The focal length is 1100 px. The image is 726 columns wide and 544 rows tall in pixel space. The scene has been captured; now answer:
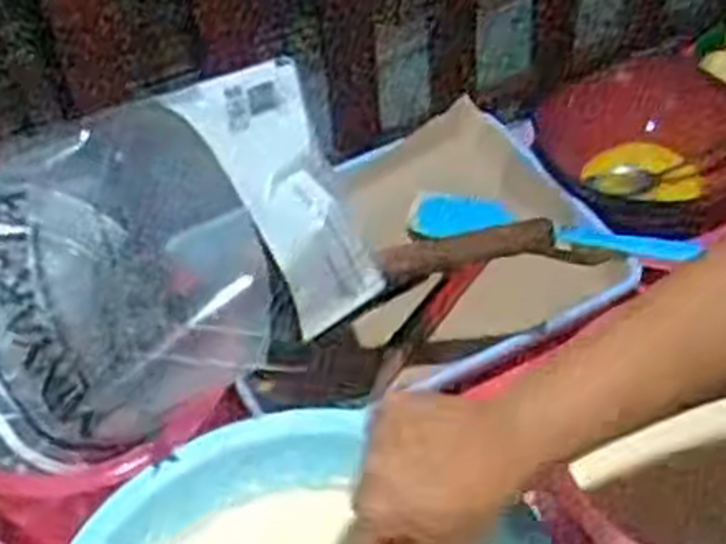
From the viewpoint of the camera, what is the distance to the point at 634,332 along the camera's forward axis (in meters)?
0.508

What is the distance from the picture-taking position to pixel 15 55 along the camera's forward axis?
3.827ft

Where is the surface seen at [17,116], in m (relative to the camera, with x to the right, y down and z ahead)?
(-0.390, -0.176, 1.236)

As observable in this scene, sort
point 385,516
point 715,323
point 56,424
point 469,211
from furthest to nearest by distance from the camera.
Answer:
point 469,211, point 56,424, point 385,516, point 715,323

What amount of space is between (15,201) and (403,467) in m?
0.307

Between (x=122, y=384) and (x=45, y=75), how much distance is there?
58.7 centimetres

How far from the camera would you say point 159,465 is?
2.225 feet

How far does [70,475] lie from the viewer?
0.674 meters

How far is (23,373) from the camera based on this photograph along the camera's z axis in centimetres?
67.4

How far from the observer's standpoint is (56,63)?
115.5 cm

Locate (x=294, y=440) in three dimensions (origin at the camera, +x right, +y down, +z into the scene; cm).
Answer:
(-4.3, 10.6, 69.0)

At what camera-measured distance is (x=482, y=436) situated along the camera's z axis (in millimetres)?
532

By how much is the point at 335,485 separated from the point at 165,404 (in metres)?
0.120

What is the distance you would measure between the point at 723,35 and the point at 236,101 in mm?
498

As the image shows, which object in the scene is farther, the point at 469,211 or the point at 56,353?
the point at 469,211

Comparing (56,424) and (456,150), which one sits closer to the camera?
(56,424)

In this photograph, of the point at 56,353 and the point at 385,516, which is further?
the point at 56,353

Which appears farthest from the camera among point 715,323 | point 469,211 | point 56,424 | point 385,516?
point 469,211

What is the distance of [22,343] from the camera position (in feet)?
2.227

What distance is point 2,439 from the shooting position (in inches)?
26.49

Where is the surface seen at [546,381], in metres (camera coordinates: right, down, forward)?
(0.088, 0.052, 0.524)

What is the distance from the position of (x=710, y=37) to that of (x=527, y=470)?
0.572 meters

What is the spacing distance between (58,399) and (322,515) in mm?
182
